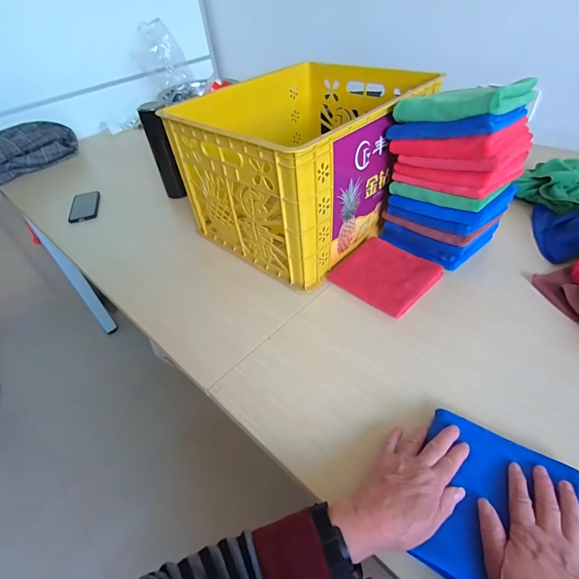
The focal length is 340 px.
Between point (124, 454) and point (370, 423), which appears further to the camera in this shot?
point (124, 454)

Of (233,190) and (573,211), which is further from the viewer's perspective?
(573,211)

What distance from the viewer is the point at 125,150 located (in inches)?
67.64

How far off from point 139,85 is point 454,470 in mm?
1852

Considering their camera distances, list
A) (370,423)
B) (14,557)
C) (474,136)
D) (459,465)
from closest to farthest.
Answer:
1. (459,465)
2. (370,423)
3. (474,136)
4. (14,557)

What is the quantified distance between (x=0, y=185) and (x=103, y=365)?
1.078 metres

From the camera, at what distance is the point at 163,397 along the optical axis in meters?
2.126

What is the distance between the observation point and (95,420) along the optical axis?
79.04 inches

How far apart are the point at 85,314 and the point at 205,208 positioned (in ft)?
5.060

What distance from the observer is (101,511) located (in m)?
1.992

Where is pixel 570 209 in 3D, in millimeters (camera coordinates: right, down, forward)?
(631, -180, 770)

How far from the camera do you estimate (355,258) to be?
71.2 centimetres

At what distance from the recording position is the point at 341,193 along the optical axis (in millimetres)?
612

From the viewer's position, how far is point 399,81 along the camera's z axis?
0.825 metres

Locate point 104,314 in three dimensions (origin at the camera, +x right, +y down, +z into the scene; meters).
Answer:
(-0.922, 0.126, 1.710)

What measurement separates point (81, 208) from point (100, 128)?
734 millimetres

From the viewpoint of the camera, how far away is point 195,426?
85.36 inches

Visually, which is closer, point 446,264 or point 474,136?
point 474,136

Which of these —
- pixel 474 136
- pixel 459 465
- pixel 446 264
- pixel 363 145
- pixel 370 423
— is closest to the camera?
pixel 459 465

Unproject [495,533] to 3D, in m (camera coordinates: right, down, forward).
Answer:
(0.203, 0.240, 0.338)

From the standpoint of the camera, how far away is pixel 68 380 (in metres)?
1.927

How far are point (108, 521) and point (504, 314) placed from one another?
2.376 metres

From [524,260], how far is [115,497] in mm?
2384
